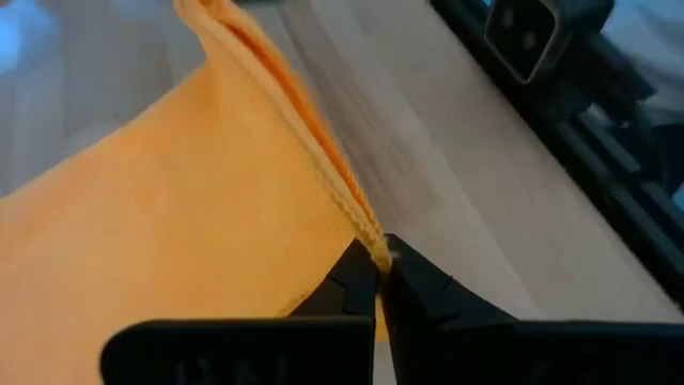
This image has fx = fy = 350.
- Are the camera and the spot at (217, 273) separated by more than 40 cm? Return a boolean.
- False
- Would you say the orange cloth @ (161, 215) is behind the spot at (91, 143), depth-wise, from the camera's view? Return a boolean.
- False
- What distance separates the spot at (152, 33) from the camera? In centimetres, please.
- 28.2 cm.
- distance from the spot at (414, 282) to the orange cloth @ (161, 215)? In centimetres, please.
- 17.6 cm.
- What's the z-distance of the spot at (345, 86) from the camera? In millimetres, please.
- 217 mm.
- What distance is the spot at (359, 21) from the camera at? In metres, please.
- 0.237 m.
